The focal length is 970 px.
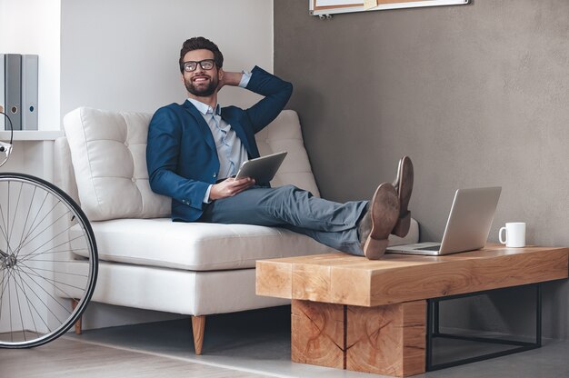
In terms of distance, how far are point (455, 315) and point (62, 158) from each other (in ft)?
6.11

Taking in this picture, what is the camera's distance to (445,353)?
3734 millimetres

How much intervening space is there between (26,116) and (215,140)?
833mm

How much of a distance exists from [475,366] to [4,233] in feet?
6.63

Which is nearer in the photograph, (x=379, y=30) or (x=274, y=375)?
(x=274, y=375)

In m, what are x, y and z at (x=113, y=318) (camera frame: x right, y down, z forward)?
(-0.77, 0.58, 4.36)

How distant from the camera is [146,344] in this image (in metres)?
3.91

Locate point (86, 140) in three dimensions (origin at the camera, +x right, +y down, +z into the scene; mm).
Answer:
(-815, -201, 4012)

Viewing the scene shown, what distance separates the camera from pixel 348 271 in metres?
3.20

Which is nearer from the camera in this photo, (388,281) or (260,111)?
(388,281)

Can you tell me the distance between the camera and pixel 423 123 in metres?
4.45

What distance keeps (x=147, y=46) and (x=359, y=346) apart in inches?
74.7

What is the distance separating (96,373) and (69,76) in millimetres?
1482

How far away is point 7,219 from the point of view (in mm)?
4121

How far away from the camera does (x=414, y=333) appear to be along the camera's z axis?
10.9 ft

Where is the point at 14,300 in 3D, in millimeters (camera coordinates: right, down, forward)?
(-1151, 474, 4141)

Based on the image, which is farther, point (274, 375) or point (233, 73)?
point (233, 73)

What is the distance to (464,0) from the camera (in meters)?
4.28

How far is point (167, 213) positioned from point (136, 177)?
22 cm

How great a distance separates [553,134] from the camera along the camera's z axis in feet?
13.3

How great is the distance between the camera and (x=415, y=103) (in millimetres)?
4469
